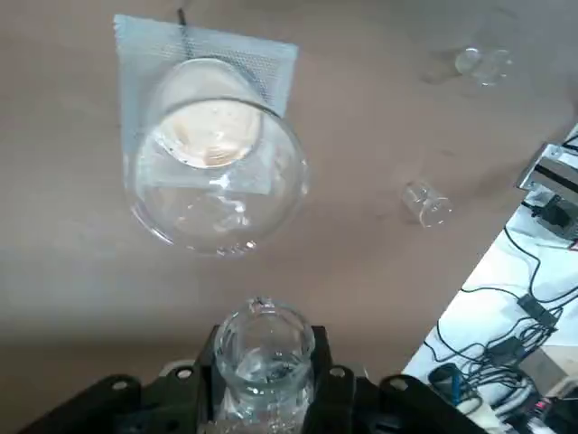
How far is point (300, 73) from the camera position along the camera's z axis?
15.86 inches

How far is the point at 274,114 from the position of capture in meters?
0.174

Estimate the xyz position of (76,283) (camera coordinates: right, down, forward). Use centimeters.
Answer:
(-30.0, 9.1, 48.6)

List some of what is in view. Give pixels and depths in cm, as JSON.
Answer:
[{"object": "conical flask", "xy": [217, 172], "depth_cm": 19.0}]

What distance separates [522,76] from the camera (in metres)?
0.475

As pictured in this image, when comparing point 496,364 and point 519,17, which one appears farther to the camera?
point 496,364

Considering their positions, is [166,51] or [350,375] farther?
[166,51]

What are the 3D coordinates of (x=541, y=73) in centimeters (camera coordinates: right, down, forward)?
(34.7, -20.0, 48.0)

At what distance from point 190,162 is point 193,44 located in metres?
0.114

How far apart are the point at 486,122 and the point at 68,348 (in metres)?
0.724

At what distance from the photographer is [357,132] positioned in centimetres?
46.2

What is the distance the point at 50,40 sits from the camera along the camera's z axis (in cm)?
33.0

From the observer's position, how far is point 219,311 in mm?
584

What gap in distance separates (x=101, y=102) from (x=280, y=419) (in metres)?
0.370

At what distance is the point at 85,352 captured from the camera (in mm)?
562

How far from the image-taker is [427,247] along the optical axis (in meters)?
0.620

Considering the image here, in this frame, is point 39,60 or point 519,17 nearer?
point 39,60

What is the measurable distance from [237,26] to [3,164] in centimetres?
29.4
